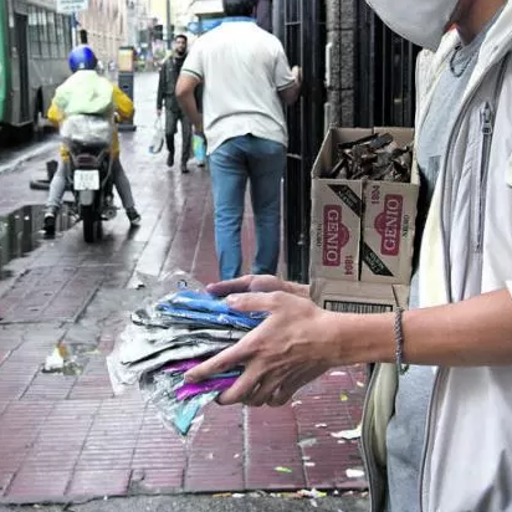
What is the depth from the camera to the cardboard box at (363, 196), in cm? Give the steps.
Opposite edges: (362, 128), (362, 282)
Physical size parallel to the image plane ≈ 26.8 cm
Size in the image = 282 - 128 = 154 px
Focal length ≈ 1040 px
Depth = focal length · physical size / size in the image = 1040 · 26.8 / 154 = 181.0 cm
